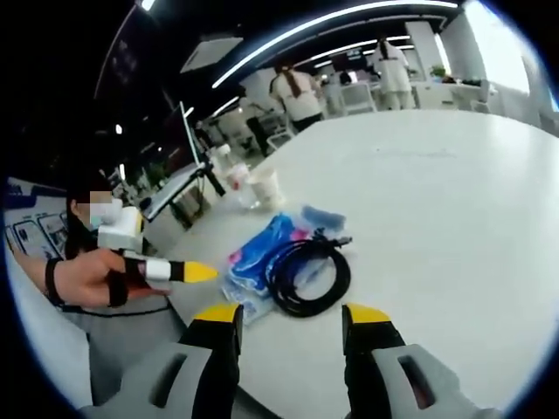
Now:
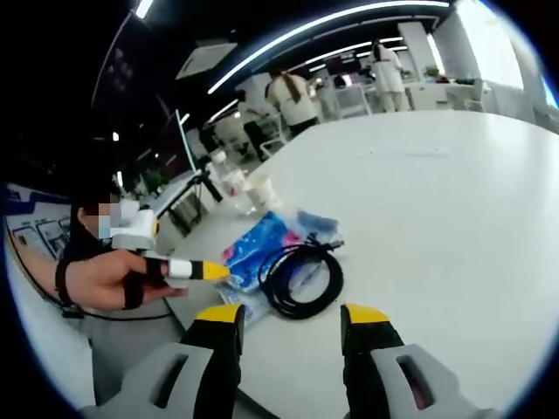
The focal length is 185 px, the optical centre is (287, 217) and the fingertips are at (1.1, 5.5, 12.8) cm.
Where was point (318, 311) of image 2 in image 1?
[323, 308]
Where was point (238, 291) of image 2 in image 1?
[240, 287]
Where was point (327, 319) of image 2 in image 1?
[332, 317]
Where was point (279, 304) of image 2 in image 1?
[283, 301]
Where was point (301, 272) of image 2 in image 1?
[307, 269]
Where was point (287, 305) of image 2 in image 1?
[292, 302]
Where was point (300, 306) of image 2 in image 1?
[306, 304]
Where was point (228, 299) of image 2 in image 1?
[230, 296]
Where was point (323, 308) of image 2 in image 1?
[329, 306]
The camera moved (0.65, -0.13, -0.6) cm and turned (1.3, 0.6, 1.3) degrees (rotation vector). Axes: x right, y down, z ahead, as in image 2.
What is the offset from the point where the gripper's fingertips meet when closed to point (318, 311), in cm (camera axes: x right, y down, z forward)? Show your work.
In image 1: (323, 308)
Lens distortion: small
Corrected for the turn = (323, 308) rotated by (-1.3, -0.6, -1.3) degrees = (324, 312)
Parallax in x = 324 - 318 = 6 px, too small to triangulate
Depth ≈ 19.9 cm
Right of the camera ≈ 3.7 cm
Down from the camera ≈ 11.3 cm
Offset = (right, down, depth) - fingertips = (3.7, 11.3, 19.9) - (1.1, 5.5, 12.8) = (2.6, 5.8, 7.1) cm
Is that point where the fingertips would close? no
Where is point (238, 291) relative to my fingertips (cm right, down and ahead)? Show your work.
In image 1: (240, 287)
Lens distortion: small
Corrected for the turn = (240, 287) rotated by (-1.3, -0.6, -1.3) degrees = (239, 293)
Parallax in y = 293 - 291 = 2 px, too small to triangulate
Depth ≈ 26.2 cm
Right of the camera ≈ -7.6 cm
Down from the camera ≈ 11.4 cm
Offset = (right, down, depth) - fingertips = (-7.6, 11.4, 26.2) - (1.1, 5.5, 12.8) = (-8.7, 5.9, 13.4) cm
Is that point where the fingertips would close? no
